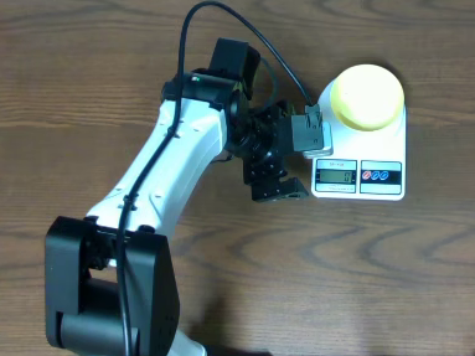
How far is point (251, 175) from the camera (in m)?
0.759
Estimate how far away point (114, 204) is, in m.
0.471
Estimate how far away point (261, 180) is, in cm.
74.9
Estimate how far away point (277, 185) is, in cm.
75.6
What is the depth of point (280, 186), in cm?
75.7
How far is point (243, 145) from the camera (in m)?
0.707
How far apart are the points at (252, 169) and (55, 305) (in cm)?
34.6
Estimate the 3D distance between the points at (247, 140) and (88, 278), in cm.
27.1
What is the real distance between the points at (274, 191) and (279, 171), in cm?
3.5
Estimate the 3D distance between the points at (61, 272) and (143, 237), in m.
0.071
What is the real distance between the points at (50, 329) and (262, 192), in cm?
34.9
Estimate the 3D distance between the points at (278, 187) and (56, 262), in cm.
34.6
